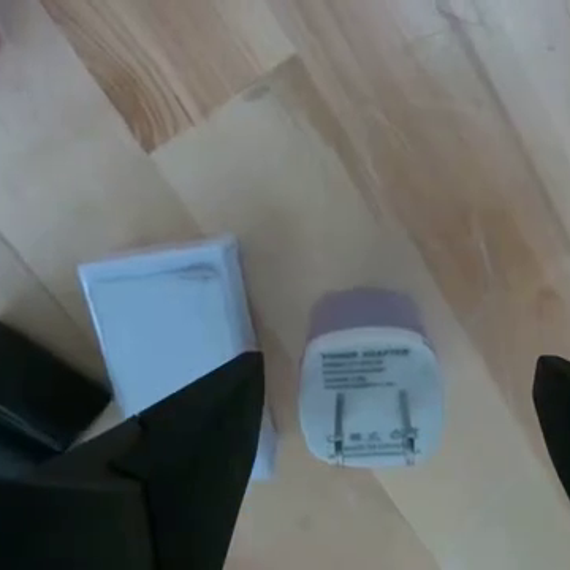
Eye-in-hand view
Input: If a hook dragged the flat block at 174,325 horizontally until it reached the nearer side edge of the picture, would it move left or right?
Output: left
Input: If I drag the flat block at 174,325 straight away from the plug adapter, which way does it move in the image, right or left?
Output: left
